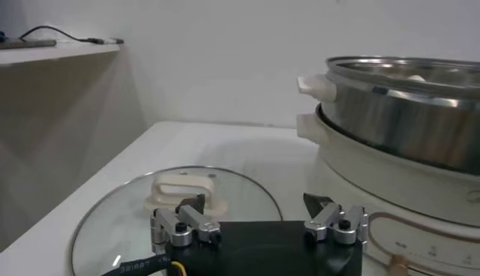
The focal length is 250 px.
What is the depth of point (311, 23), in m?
0.590
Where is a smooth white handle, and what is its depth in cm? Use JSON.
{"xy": [316, 85], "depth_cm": 30.9}
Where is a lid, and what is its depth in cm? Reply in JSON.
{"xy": [110, 241], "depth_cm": 31.9}
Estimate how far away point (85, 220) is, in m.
0.348
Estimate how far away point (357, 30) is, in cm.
58.5
